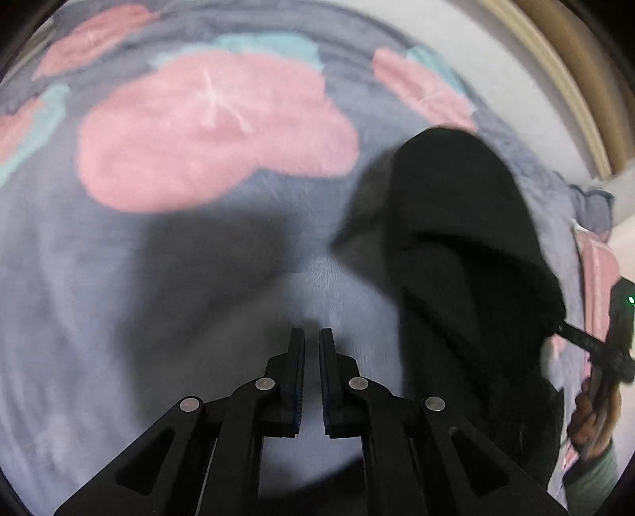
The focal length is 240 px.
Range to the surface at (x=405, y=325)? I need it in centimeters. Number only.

14.8

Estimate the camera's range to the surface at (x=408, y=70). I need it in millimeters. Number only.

259

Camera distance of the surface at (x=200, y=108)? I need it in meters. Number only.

0.138

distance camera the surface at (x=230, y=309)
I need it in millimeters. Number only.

121

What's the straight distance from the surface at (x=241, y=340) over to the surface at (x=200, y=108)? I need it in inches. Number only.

6.4

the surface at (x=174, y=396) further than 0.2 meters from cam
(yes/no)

No

